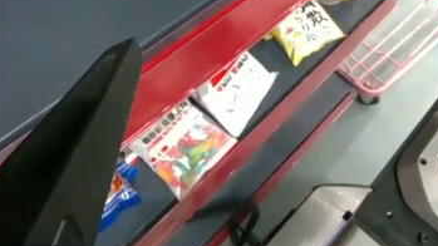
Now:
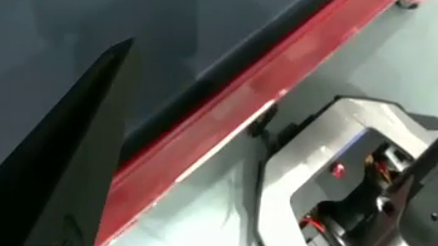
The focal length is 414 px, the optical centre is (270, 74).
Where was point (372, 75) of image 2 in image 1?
[348, 170]
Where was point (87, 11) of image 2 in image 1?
[60, 2]
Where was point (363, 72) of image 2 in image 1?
[339, 168]
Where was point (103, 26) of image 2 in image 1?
[72, 10]
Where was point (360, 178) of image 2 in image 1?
out of view
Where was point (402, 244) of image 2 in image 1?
[356, 231]
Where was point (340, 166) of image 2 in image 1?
out of view
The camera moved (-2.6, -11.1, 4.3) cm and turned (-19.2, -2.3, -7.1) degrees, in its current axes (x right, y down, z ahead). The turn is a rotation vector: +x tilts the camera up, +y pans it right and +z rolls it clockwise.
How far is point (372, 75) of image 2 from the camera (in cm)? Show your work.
Same point in image 1: (348, 170)
Lens distortion: small
Corrected for the turn = (348, 170) rotated by (19.2, 2.3, 7.1) degrees = (360, 40)
Shift in y = 40 − 75 = -35 px
Pixels from centre = 40 − 74 = -34 px
Depth = (focal length × move down − pixels from centre × move ahead) / shift = (414 × (-11.1) − (-34) × 4.3) / (-35) = (-4595.4 − (-146.2)) / (-35) = -4449.2 / (-35) = 127.1 cm
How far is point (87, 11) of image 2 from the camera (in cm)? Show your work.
Same point in image 1: (60, 2)
Lens distortion: small
Corrected for the turn = (60, 2) rotated by (19.2, 2.3, 7.1) degrees = (74, -182)
Shift in y = -182 − 11 = -193 px
Pixels from centre = -182 − 74 = -256 px
Depth = (focal length × move down − pixels from centre × move ahead) / shift = (414 × (-11.1) − (-256) × 4.3) / (-193) = (-4595.4 − (-1100.8)) / (-193) = -3494.6 / (-193) = 18.1 cm
